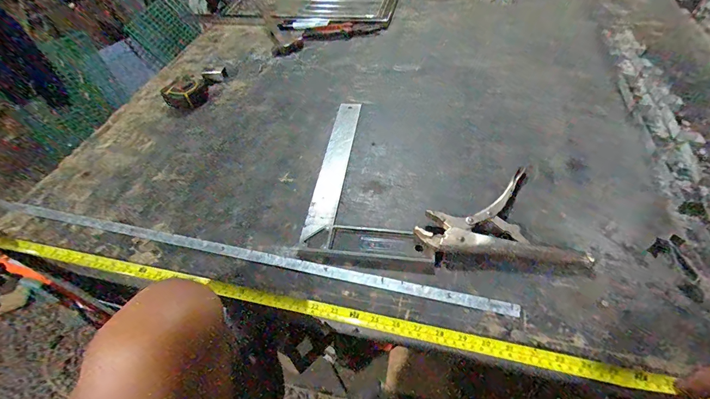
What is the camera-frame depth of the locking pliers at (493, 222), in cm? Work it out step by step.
Edges: (423, 245), (589, 255)
Actual size parallel to the image plane ≈ 23.6 cm
Apparent size = √((589 - 423)² + (255 - 245)²) = 166 px
Focal length ≈ 340 px
Distance = focal length · actual size / apparent size = 340 · 23.6 / 166 = 48.3 cm
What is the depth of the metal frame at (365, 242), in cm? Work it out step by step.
Edges: (296, 249), (431, 254)
Actual size parallel to the image plane ≈ 18.8 cm
Apparent size = √((431 - 296)² + (254 - 249)²) = 135 px
Distance = focal length · actual size / apparent size = 340 · 18.8 / 135 = 47.3 cm
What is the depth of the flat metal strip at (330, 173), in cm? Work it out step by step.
Edges: (353, 103), (313, 235)
Actual size parallel to the image plane ≈ 23.8 cm
Apparent size = √((353 - 313)² + (235 - 103)²) = 138 px
Distance = focal length · actual size / apparent size = 340 · 23.8 / 138 = 58.6 cm
